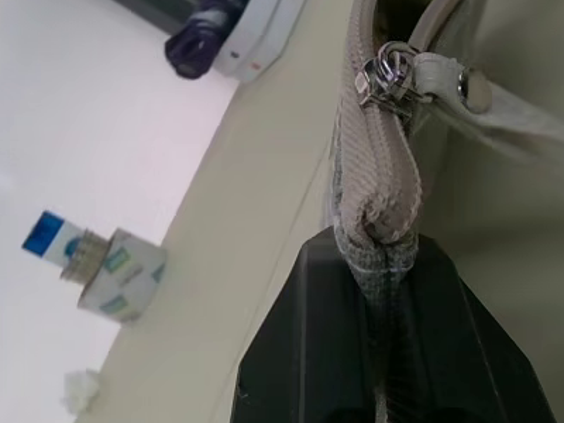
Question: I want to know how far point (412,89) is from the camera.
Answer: About 8.7 centimetres from the camera.

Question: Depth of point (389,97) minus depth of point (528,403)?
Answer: By about 2.3 centimetres.

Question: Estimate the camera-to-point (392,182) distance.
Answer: It's 7.4 centimetres away.

